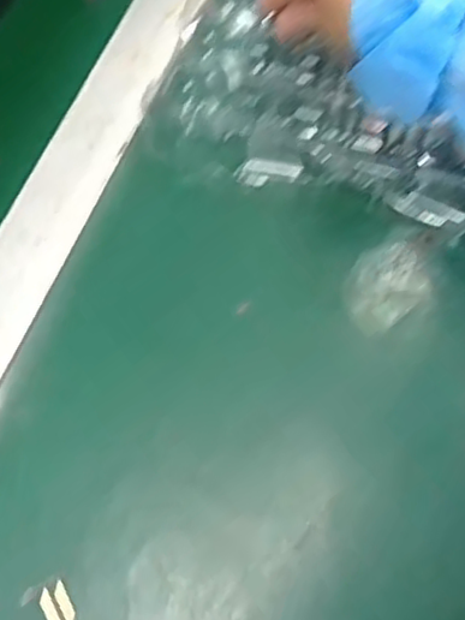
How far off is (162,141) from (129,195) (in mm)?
42

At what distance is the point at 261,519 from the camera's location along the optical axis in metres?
0.42

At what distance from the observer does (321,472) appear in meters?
0.43

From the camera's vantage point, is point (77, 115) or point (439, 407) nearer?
point (439, 407)

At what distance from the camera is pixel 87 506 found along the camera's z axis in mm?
413

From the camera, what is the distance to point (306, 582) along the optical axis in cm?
40.3

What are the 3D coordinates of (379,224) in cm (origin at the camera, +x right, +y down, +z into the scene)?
(9.0, -5.3, 47.4)

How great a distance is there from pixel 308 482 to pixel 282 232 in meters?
0.15

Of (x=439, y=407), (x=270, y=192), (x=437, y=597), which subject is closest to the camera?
(x=437, y=597)

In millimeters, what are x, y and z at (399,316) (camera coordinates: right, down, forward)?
(98, 3, 453)

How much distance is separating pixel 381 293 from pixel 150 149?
17.3cm

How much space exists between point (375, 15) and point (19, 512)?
319 millimetres

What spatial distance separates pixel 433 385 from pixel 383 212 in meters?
0.11

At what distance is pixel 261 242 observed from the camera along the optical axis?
0.47 meters

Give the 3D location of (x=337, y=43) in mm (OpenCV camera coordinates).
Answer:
(63, -160, 457)

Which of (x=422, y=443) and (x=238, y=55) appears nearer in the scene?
(x=422, y=443)

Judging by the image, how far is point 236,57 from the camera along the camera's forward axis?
0.52m

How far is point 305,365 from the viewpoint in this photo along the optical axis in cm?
44.9

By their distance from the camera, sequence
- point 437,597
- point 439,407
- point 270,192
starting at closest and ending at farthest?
1. point 437,597
2. point 439,407
3. point 270,192

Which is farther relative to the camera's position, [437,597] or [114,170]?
[114,170]

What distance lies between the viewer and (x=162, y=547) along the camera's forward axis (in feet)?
1.33

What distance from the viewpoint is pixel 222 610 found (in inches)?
15.52

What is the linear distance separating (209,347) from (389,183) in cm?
15.0
